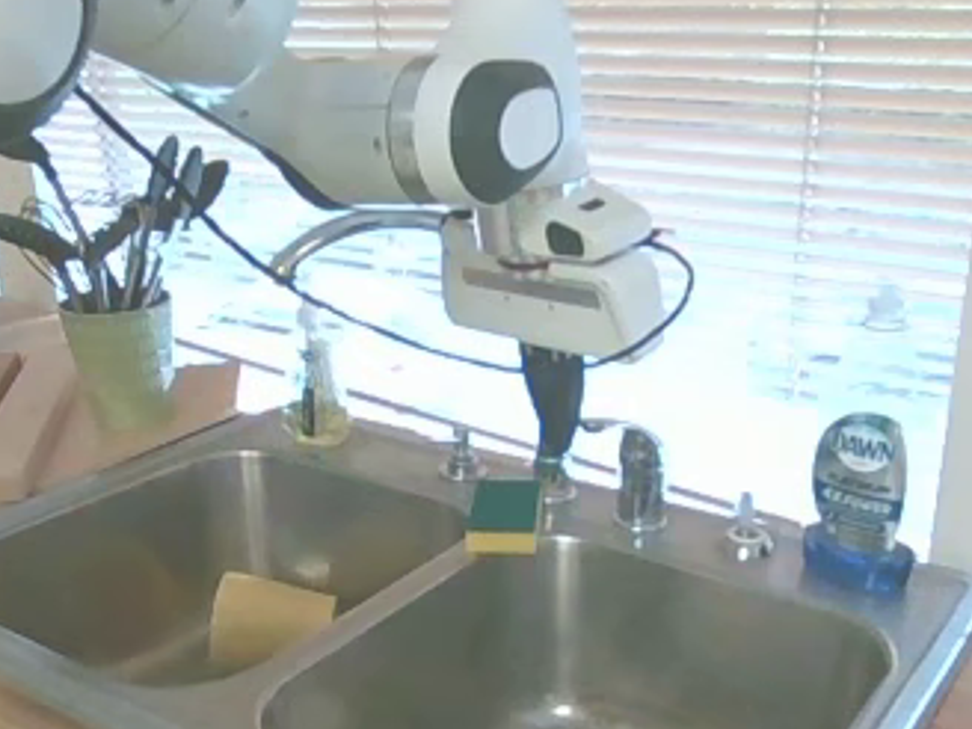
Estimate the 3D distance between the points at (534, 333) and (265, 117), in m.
0.259
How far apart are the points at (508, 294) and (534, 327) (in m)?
0.033
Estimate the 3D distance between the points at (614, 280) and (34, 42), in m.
0.467
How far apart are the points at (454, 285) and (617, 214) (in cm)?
16.8
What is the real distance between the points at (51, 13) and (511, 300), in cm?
51.9
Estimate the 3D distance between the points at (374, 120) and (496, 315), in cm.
21.4
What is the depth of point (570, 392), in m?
0.896
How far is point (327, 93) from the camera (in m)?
0.734
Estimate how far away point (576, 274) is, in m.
0.799
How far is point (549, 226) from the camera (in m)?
0.789
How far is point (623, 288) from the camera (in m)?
0.789
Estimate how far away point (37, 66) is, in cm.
38.1
